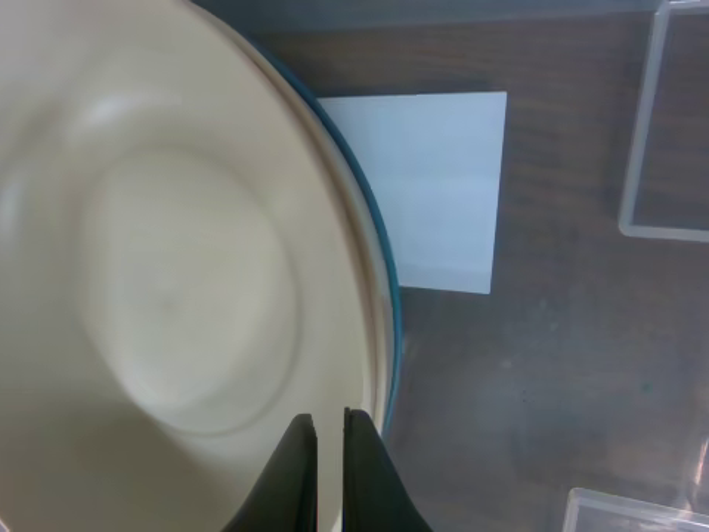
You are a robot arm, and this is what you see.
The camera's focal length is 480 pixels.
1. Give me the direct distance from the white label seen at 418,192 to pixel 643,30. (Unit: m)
Approx. 0.086 m.
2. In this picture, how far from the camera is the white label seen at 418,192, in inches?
Approx. 7.3 in.
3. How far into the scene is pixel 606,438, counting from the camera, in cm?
Approx. 18.6 cm.
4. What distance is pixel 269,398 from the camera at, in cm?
Approx. 19.7 cm.
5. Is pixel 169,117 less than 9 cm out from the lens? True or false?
False.
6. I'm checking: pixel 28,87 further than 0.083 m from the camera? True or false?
True.
